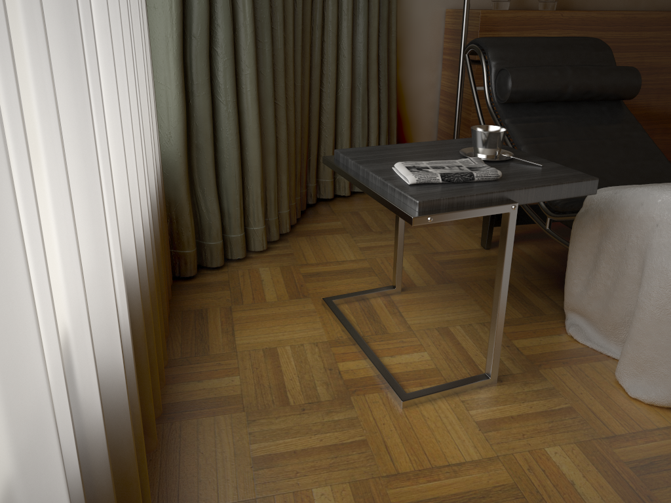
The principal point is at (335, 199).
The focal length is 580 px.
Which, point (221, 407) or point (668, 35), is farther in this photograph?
point (668, 35)

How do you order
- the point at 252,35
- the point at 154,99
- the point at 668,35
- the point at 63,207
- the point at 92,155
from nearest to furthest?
the point at 63,207 → the point at 92,155 → the point at 154,99 → the point at 252,35 → the point at 668,35

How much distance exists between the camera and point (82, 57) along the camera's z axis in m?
0.64

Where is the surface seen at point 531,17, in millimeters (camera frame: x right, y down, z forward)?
(962, -896, 2848)

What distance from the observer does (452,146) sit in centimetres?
175

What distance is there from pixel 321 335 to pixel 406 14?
6.77 ft

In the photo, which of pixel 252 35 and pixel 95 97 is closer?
pixel 95 97

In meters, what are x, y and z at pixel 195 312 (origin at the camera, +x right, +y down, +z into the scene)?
(-0.44, 0.36, 1.82)

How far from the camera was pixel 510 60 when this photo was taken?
2.25 metres

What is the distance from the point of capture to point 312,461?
4.04 ft

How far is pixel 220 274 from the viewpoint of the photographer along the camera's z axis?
6.79 feet

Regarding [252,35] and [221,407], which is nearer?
[221,407]

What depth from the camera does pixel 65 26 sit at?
619 mm

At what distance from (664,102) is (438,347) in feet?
7.72

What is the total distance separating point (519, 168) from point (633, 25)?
1989 millimetres

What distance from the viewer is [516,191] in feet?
4.45

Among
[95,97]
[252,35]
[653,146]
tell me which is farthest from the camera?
[653,146]

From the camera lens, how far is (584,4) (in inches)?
132

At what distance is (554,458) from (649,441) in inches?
9.5

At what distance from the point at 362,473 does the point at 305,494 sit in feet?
0.42

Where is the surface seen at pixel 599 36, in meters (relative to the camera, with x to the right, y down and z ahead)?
(1.35, -0.84, 2.96)

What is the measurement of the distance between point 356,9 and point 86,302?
2.30 meters

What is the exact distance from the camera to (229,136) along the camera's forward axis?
201 centimetres
